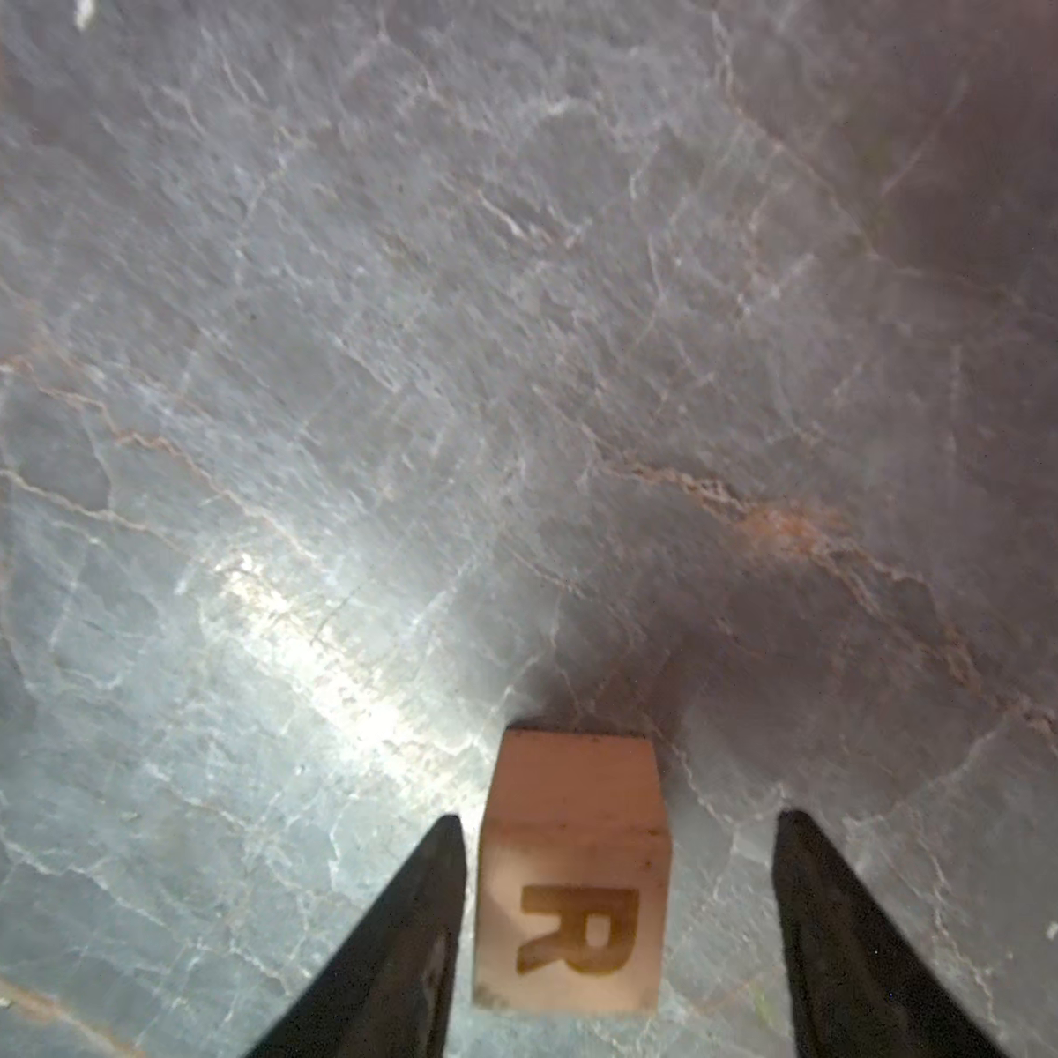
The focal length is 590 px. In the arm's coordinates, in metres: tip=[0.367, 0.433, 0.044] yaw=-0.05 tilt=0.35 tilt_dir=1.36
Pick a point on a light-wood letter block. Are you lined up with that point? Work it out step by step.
Light-wood letter block: at (574, 846)
Spot straight below the gripper: (617, 856)
Gap right in the picture ≈ -0.007 m
Gap up in the picture ≈ 0.004 m
Picture right, in the arm's axes = (cos(yaw), sin(yaw)) = (cos(-0.05), sin(-0.05)) = (0.999, -0.050)
Picture up, in the arm's axes = (-sin(yaw), cos(yaw)) = (0.050, 0.999)
Move = gap right × picture right + gap up × picture up = -0.007 × (0.999, -0.050) + 0.004 × (0.050, 0.999) = (-0.007, 0.004) m
New position = tip + move = (0.367, 0.433) + (-0.007, 0.004) = (0.360, 0.437) m
Distance to move = √((-0.007)² + 0.004²) = 0.008 m
Lined up (within 0.02 m)? 0.008 < 0.02, so yes
